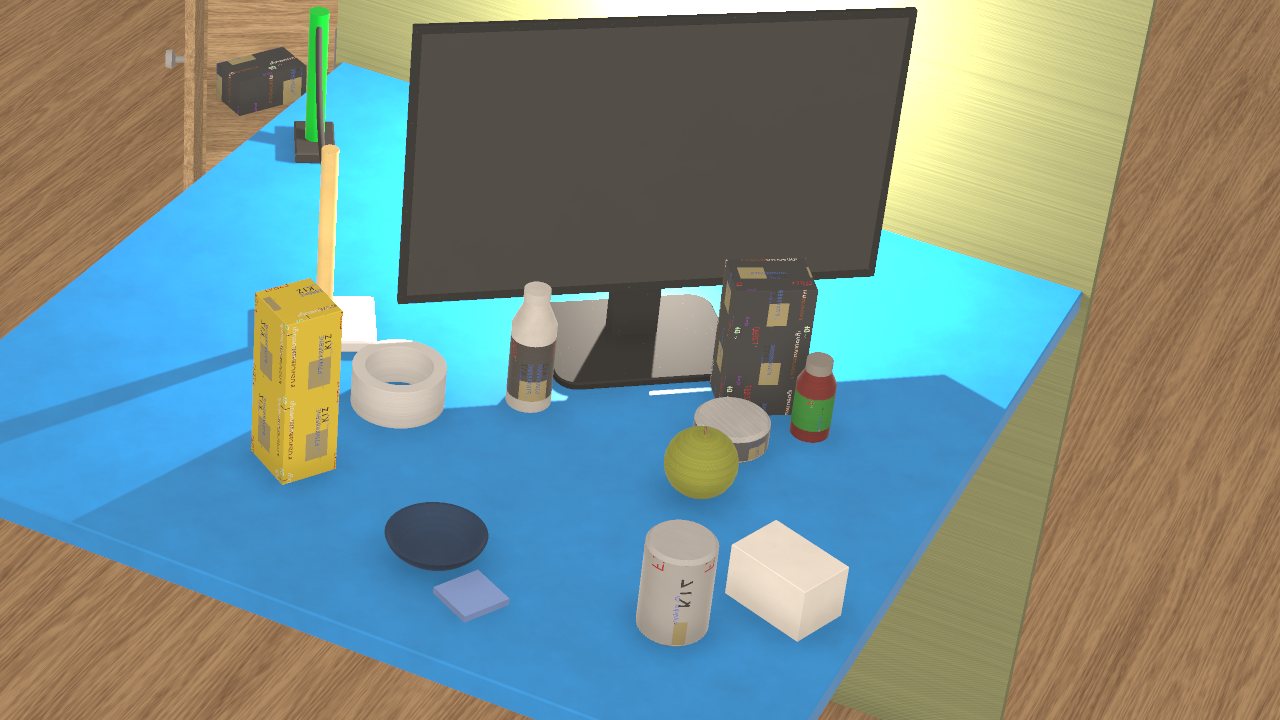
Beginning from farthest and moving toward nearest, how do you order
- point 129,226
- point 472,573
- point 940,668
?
point 129,226, point 940,668, point 472,573

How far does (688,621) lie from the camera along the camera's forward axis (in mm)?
2937

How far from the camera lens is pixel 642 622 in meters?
2.957

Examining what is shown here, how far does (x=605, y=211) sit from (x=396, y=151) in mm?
521

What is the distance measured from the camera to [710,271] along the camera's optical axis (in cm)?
336.8

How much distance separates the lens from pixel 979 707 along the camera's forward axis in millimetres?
3979

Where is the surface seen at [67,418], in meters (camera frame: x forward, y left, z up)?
(3.181, 0.619, -0.063)

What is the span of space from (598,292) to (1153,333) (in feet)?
6.074

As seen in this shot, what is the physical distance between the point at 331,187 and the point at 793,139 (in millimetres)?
518

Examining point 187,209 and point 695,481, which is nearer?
point 695,481

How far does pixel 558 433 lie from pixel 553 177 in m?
0.283

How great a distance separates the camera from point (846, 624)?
9.883ft

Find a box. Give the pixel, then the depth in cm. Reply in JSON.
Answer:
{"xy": [786, 580], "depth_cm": 295.9}

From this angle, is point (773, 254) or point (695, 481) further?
point (773, 254)

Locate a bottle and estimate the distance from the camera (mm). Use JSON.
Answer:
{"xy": [532, 351], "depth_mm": 3226}

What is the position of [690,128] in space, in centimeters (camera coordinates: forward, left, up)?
(325.1, -5.6, 25.6)

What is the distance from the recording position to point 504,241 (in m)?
3.275

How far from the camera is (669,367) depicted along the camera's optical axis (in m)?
3.355

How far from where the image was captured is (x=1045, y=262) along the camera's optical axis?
3598 mm
